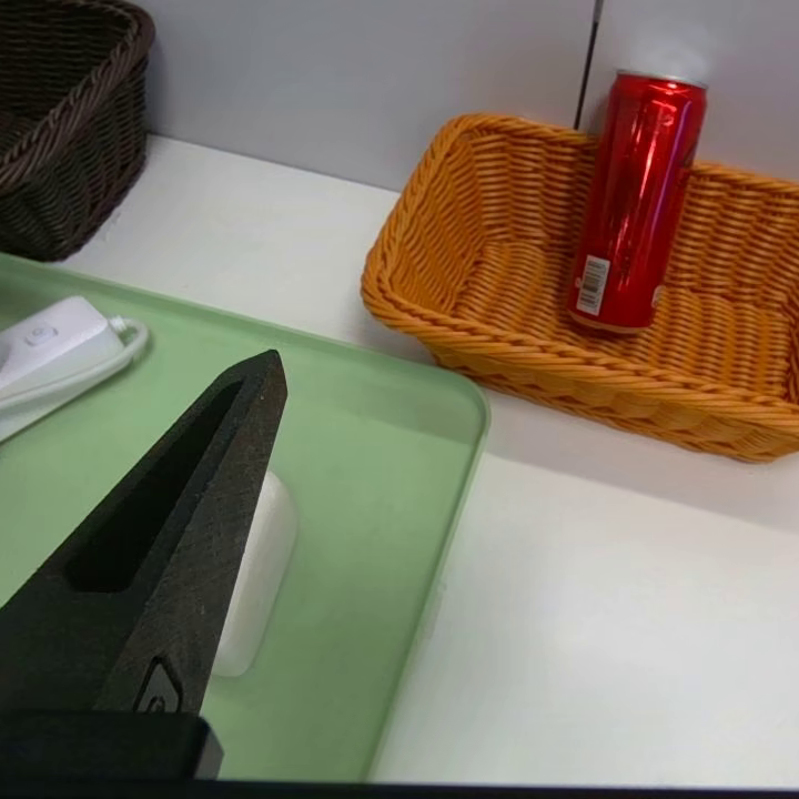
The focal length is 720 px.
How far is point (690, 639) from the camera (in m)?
0.38
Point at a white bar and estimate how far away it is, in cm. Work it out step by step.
Pixel: (258, 577)
Endpoints: (234, 677), (285, 486)
Size in pixels = √((285 - 234)² + (677 - 486)²) = 198 px
Real size ≈ 9.3 cm
Depth = focal length × real size / size in pixels = 720 × 9.3 / 198 = 33.8 cm
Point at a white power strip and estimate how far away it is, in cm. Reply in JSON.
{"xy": [38, 344], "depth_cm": 41.2}
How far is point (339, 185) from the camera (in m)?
0.57
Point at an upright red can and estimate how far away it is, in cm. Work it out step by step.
Pixel: (634, 199)
Endpoints: (607, 333), (662, 78)
Size in pixels = √((662 - 607)² + (333 - 78)²) = 261 px
Real size ≈ 14.8 cm
Depth = focal length × real size / size in pixels = 720 × 14.8 / 261 = 40.8 cm
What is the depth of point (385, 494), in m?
0.41
